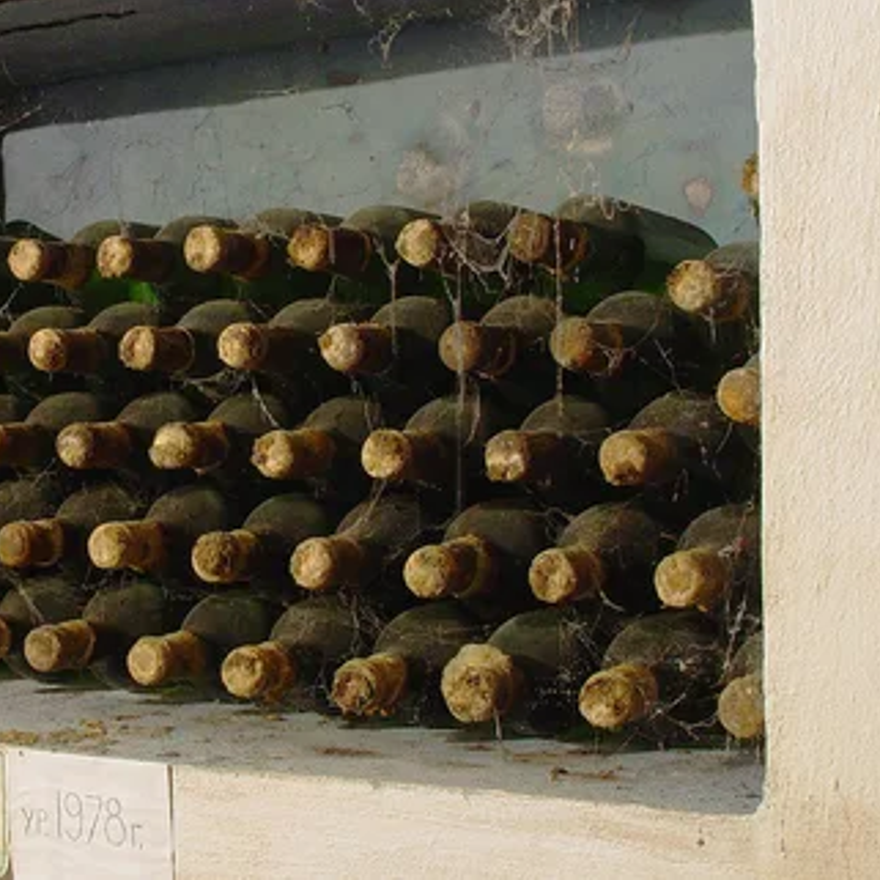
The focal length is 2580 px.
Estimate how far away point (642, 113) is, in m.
2.195
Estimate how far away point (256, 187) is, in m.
2.430
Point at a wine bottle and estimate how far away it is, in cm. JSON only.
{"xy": [604, 248], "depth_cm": 198.5}
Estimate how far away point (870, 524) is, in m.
1.555
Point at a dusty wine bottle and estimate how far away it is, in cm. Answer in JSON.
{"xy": [524, 670], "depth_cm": 178.1}
